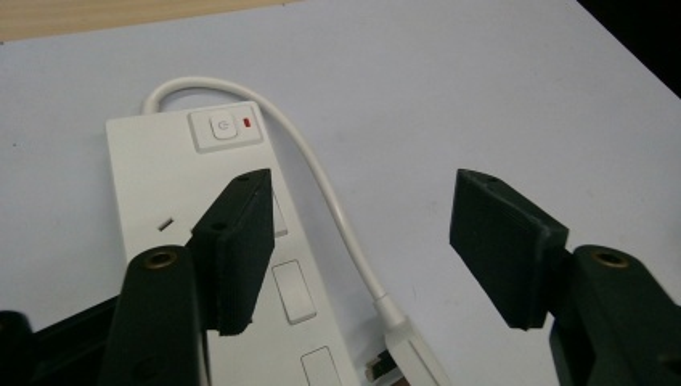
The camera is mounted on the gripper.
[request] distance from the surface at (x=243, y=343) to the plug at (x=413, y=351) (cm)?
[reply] 7.9 centimetres
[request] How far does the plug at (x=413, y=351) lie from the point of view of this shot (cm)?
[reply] 16.3 centimetres
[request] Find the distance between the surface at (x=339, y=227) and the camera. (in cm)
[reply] 19.3 centimetres
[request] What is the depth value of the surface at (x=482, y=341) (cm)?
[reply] 20.9 centimetres
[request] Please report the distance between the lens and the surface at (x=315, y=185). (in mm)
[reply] 231 millimetres
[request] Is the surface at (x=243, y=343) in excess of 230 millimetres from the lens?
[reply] No
